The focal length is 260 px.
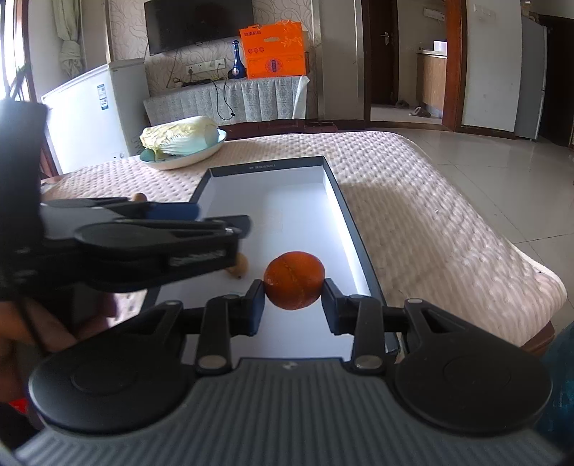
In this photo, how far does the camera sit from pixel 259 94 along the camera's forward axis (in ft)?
5.38

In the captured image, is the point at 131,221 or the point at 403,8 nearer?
the point at 131,221

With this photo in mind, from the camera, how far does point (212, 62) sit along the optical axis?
1855mm

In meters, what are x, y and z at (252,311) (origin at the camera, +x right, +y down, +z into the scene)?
(-0.015, 0.035, 0.097)

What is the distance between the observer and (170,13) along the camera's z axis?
4.901 feet

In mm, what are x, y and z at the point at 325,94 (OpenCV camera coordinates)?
(280, -1019, 1989)

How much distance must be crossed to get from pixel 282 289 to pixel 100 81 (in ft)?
6.65

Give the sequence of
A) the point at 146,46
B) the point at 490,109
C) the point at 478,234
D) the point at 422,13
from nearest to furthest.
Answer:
the point at 478,234 → the point at 146,46 → the point at 490,109 → the point at 422,13

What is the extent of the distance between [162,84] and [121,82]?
0.54 meters

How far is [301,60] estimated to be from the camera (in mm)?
1496

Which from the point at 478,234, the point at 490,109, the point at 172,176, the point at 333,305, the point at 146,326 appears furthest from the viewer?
the point at 490,109

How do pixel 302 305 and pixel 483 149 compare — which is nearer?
pixel 302 305

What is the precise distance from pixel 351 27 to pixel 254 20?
772 mm

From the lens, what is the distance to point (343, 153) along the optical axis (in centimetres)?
49.0

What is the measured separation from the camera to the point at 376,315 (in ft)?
0.26

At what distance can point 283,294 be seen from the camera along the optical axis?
13.0 cm

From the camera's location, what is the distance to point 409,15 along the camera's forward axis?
2381 mm

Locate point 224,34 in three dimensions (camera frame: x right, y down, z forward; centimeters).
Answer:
(-52.7, -145.1, 166.1)

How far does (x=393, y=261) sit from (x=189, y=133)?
1.441ft

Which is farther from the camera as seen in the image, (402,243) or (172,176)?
(172,176)

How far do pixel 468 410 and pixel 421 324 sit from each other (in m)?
0.04

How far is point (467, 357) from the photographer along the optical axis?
4.9cm

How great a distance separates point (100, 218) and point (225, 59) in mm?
2211
